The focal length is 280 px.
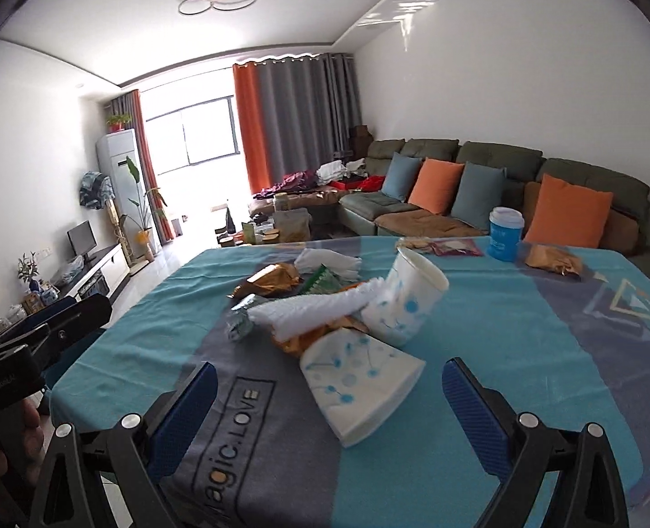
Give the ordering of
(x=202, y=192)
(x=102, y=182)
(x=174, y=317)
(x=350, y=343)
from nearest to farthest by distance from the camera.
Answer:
(x=350, y=343)
(x=174, y=317)
(x=102, y=182)
(x=202, y=192)

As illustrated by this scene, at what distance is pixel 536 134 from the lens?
1.26 meters

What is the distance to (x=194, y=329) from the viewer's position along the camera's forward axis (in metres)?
0.30

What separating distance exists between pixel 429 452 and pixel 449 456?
1.4 centimetres

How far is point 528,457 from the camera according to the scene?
4.1 cm

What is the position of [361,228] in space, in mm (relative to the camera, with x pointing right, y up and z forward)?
(284, 280, 2159)

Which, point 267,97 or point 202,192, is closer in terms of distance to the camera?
point 267,97

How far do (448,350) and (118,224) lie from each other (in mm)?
3562

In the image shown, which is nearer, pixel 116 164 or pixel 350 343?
pixel 350 343

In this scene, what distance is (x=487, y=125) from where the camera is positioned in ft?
5.44

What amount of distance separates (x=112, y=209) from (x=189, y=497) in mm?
3478

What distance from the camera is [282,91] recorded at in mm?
3302

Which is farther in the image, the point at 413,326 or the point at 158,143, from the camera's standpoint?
the point at 158,143

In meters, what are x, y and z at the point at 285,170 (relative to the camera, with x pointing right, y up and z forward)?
(-0.559, 1.335, 3.756)

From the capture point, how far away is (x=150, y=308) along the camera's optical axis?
1.175ft

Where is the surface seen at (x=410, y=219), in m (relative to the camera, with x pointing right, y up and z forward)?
(0.530, 0.287, 1.665)

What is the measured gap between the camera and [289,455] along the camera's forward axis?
0.507 feet

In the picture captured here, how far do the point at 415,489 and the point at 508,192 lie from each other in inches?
64.94

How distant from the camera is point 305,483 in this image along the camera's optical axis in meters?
0.13

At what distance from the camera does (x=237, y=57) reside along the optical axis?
279.6 centimetres

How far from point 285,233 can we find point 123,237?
2685mm

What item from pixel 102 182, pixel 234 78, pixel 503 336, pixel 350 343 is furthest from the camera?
pixel 234 78

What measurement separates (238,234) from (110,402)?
1358 mm
